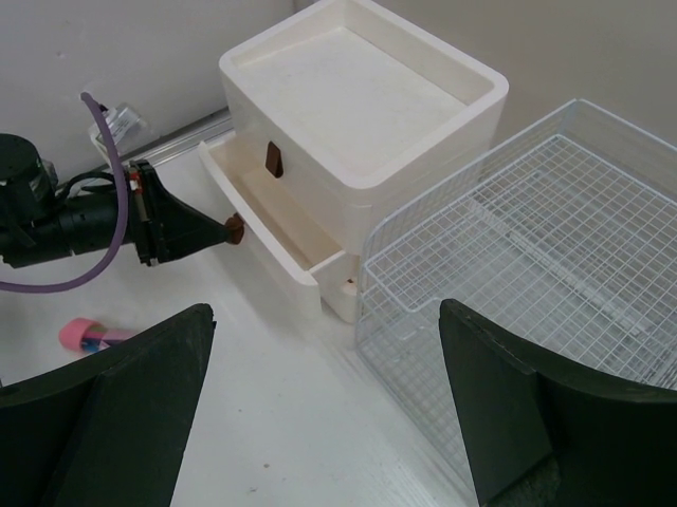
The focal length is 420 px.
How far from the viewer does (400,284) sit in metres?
0.573

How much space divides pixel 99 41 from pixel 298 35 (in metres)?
0.406

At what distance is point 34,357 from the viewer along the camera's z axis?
20.90 inches

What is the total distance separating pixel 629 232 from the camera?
50.4cm

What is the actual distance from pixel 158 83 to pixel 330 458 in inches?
28.87

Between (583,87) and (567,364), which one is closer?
(567,364)

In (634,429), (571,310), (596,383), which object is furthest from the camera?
(571,310)

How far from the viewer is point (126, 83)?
75.7 centimetres

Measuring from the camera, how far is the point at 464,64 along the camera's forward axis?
1.348ft

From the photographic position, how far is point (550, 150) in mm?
494

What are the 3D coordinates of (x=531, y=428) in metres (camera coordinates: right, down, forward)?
(0.036, 0.033, 0.079)

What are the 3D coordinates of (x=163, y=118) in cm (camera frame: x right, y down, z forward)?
(-36.2, -28.2, 84.9)

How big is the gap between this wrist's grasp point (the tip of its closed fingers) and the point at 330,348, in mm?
401

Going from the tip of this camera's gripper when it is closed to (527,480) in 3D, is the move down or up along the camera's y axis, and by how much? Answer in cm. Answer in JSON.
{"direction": "down", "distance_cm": 2.5}

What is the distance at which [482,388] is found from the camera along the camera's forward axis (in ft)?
0.346

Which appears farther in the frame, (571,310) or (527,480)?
(571,310)

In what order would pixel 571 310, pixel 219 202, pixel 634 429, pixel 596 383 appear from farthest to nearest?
pixel 219 202 > pixel 571 310 > pixel 596 383 > pixel 634 429

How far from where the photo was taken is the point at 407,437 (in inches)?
18.67

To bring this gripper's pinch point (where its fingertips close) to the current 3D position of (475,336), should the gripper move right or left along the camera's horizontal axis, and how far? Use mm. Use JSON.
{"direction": "right", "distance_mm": 41}

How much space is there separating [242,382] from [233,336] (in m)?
0.065

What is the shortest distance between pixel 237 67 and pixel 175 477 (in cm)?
46.0

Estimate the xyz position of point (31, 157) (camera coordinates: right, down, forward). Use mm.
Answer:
(-243, -78, 324)

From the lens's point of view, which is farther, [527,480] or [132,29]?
[132,29]

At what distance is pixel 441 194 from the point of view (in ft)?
1.258

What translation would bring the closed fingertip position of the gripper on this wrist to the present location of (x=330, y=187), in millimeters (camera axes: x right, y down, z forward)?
(-4, -81, 226)

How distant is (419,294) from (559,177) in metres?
0.232

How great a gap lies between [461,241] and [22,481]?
60.4cm
